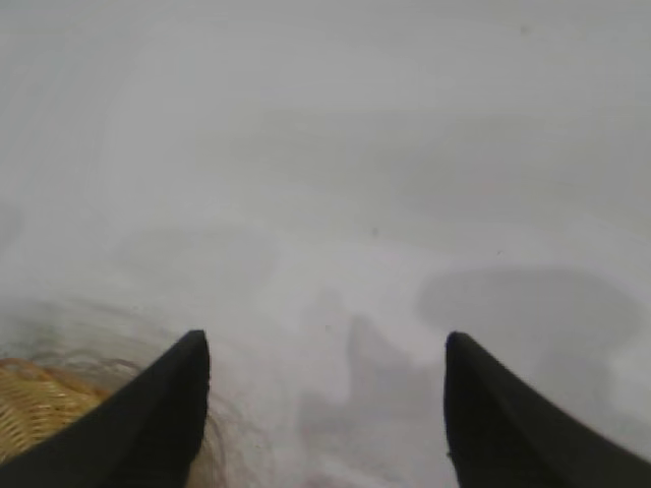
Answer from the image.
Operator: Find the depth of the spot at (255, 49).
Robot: About 31.5 cm from the camera.
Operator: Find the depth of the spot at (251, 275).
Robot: About 27.1 cm from the camera.
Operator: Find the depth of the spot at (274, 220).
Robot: About 27.6 cm from the camera.
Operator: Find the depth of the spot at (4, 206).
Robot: About 33.6 cm from the camera.
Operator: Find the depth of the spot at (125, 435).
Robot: About 7.8 cm from the camera.
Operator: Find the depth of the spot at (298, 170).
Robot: About 28.1 cm from the camera.
